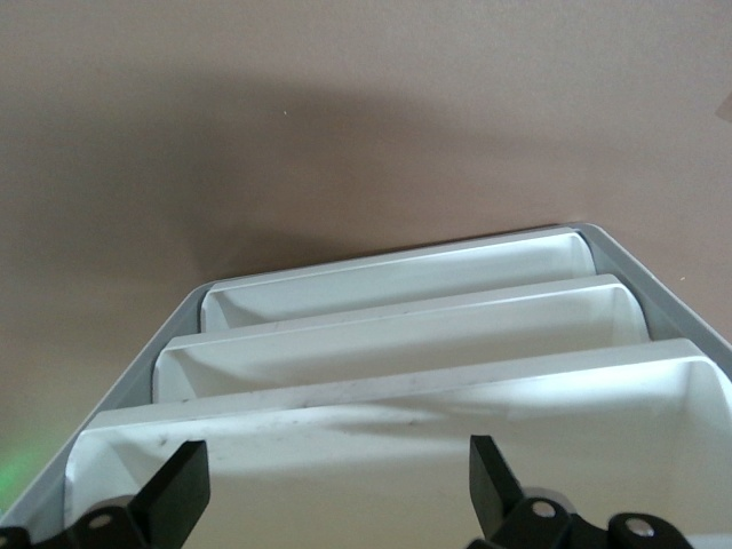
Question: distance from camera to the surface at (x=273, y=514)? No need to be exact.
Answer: 0.20 m

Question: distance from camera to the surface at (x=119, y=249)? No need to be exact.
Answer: 0.33 m

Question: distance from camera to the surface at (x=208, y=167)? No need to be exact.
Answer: 0.29 m

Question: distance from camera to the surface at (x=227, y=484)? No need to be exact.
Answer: 0.19 m

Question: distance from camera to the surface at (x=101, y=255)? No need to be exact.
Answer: 0.33 m

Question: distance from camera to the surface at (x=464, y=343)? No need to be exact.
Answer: 0.24 m

